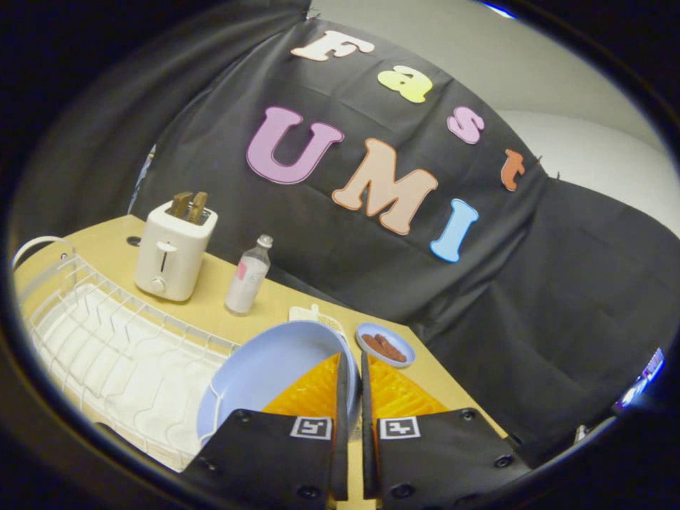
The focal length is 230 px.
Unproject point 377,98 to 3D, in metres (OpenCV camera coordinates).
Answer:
(0.136, -0.748, 0.742)

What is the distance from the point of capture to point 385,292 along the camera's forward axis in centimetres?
95.4

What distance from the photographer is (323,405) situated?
0.078m

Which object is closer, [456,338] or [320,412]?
[320,412]

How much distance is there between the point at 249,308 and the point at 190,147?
0.752m

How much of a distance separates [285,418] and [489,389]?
49.31 inches

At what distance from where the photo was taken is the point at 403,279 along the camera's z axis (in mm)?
958

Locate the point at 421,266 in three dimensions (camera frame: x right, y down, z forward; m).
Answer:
(0.350, 0.056, 0.960)

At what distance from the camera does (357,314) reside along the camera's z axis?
801mm

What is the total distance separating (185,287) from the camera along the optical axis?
400 mm

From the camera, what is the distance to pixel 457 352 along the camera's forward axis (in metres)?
1.027

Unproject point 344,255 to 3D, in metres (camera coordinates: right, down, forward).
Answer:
(0.017, 0.001, 0.892)

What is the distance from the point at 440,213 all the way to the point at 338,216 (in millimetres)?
445

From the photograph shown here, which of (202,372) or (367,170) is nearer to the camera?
(202,372)

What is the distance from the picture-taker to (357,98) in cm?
73.0

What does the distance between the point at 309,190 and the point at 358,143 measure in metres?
0.285

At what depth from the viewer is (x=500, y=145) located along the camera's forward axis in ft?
2.959

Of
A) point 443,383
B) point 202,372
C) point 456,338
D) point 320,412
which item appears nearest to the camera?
point 320,412

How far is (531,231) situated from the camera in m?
1.001

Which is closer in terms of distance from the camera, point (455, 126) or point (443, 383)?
point (443, 383)

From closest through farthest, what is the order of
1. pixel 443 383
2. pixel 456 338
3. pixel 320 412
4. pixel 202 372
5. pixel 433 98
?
pixel 320 412 → pixel 202 372 → pixel 443 383 → pixel 433 98 → pixel 456 338

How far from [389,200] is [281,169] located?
432 millimetres

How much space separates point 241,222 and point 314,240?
0.929 ft
